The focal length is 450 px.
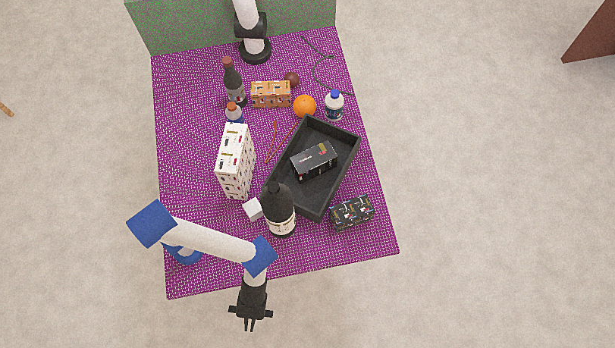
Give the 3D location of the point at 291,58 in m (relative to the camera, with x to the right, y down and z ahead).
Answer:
(-0.059, -0.428, 1.665)

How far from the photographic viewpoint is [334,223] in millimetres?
1365

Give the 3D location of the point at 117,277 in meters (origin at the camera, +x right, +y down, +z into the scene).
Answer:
(-0.859, 0.467, 2.047)

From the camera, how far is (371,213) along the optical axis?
1343 millimetres

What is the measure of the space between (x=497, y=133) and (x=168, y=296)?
70.14 inches

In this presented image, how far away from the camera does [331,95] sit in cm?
144.3

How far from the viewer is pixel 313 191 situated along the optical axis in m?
1.44

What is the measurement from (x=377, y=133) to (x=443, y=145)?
336 mm

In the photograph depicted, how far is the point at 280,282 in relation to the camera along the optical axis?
2.02 metres

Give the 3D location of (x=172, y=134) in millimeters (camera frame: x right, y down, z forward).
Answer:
(-461, -135, 1543)

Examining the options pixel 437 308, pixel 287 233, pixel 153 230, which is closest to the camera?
pixel 153 230

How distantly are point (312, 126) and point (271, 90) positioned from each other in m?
0.18

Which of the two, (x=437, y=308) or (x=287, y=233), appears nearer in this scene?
(x=287, y=233)

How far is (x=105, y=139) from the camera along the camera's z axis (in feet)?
7.68

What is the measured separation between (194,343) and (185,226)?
3.950 ft

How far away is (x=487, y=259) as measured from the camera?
2044mm

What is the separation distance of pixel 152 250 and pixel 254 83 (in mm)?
1024

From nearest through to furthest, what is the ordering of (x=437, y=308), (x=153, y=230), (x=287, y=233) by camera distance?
(x=153, y=230) < (x=287, y=233) < (x=437, y=308)

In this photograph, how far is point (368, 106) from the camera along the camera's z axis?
2.39 meters

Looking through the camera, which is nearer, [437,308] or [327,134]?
[327,134]

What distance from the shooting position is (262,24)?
59.13 inches

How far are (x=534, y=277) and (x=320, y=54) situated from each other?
1.36 meters

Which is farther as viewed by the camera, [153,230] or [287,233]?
[287,233]
